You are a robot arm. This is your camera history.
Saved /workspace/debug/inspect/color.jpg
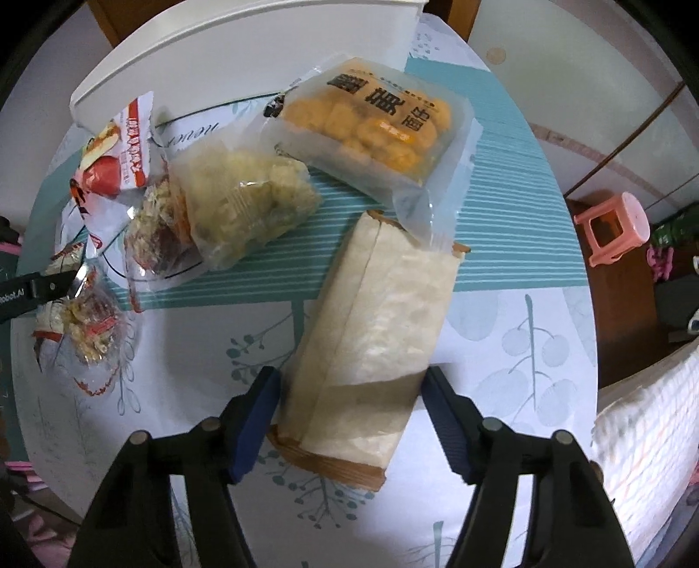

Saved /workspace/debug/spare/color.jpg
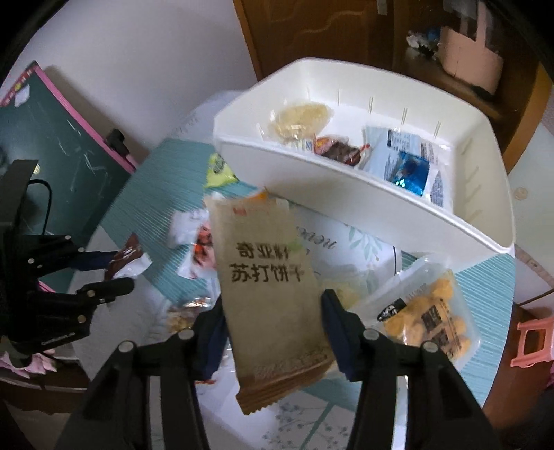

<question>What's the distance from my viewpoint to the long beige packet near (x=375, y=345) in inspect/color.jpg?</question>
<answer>109 millimetres</answer>
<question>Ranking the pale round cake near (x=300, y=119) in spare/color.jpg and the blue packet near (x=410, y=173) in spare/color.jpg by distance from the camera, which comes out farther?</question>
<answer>The pale round cake</answer>
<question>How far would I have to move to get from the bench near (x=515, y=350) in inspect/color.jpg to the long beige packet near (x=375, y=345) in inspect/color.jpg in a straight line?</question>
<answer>80 millimetres</answer>
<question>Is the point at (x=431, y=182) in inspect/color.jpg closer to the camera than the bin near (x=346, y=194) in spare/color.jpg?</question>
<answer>Yes</answer>
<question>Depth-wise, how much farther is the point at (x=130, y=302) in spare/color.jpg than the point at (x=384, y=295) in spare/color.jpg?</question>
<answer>80 millimetres</answer>
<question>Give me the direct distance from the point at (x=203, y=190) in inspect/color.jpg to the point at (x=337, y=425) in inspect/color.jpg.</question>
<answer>120 millimetres</answer>
